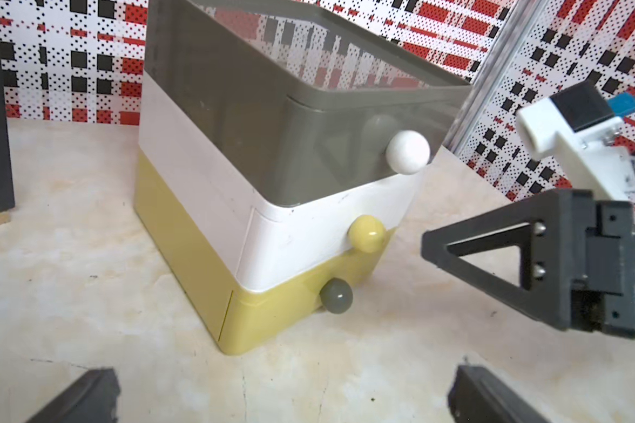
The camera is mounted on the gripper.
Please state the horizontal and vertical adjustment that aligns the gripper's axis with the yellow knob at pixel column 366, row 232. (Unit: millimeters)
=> right by 64; down by 72
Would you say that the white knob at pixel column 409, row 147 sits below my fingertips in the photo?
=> no
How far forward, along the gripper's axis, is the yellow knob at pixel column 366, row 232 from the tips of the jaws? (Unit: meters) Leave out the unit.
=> 0.171
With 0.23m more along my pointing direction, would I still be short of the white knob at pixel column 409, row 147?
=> no
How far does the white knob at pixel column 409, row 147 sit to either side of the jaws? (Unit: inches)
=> right by 3.3
